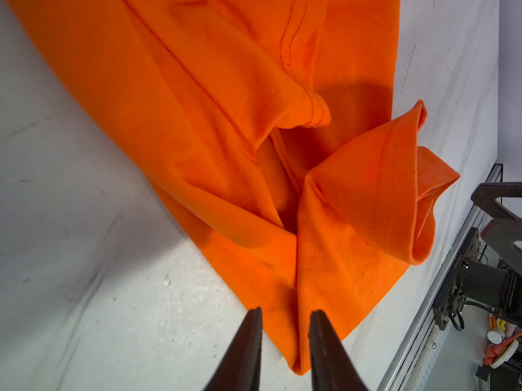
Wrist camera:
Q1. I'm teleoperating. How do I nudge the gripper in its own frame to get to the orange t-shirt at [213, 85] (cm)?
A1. left 3.6; up 8.4; forward 5.3

